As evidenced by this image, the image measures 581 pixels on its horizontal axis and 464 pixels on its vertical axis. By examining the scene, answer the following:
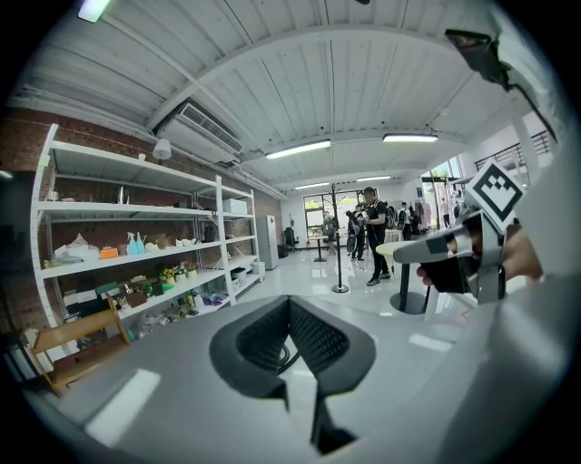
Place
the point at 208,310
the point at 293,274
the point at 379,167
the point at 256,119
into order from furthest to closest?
the point at 379,167 → the point at 293,274 → the point at 256,119 → the point at 208,310

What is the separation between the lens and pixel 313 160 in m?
3.381

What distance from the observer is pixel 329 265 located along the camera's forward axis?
11.535 ft

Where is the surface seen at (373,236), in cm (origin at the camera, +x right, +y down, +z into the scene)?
(153.9, 1.4, 228.7)

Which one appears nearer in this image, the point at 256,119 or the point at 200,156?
the point at 256,119

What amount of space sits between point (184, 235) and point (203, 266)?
59.2cm

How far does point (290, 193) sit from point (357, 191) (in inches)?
113.19

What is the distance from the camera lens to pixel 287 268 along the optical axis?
3.590 meters

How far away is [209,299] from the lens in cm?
155.3

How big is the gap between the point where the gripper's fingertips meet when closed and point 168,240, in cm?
178.0

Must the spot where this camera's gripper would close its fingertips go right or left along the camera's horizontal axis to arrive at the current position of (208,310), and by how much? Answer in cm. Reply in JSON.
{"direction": "left", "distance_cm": 99.3}

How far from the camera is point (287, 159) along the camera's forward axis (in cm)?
322.3

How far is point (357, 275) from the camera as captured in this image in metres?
2.511

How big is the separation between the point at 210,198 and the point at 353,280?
9.969ft

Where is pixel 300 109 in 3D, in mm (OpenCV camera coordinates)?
(159, -1836, 1586)

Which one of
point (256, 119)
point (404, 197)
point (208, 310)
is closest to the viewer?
point (208, 310)

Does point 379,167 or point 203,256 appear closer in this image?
point 203,256

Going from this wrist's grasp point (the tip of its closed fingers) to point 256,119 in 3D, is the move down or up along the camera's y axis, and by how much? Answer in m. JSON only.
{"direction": "up", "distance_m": 1.829}

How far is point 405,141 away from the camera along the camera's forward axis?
2.248 m

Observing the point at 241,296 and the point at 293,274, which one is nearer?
the point at 241,296

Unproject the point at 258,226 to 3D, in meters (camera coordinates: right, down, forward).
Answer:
(-0.804, -0.240, 3.539)

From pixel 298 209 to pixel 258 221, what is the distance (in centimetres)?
267.1

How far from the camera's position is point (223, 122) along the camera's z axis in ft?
5.419

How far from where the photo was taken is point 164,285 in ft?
3.412

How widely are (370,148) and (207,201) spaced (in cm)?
376.0

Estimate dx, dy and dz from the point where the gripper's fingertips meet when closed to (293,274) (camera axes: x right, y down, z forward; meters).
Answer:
(0.099, 0.855, 3.028)

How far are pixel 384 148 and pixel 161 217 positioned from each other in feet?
14.892
